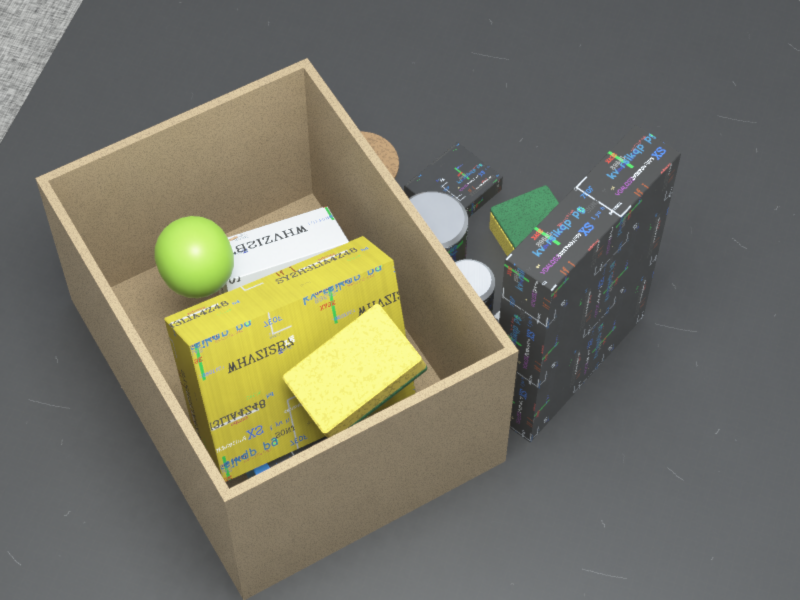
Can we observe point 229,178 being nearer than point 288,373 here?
No

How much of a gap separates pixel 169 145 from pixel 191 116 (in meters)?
0.04

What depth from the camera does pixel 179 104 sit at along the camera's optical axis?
2.00 meters

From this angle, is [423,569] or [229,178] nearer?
[423,569]

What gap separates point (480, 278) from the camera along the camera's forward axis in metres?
1.71

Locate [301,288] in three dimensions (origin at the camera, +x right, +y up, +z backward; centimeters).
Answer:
(-9.3, 1.1, -162.0)

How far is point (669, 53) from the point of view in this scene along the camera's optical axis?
2.04 meters

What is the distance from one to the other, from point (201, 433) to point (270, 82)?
0.36 meters

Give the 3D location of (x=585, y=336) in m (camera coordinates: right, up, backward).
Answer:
(0.183, -0.036, -1.698)

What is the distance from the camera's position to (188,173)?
1.78 m

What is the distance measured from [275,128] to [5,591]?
0.54 m

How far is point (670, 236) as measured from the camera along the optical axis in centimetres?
190.1

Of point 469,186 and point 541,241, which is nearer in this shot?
point 541,241

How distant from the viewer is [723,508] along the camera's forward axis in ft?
5.66

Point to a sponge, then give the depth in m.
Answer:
(355, 372), 1.598 m

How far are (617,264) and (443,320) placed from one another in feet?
0.60

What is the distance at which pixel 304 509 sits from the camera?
5.196 ft

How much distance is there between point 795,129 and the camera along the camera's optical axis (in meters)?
1.98
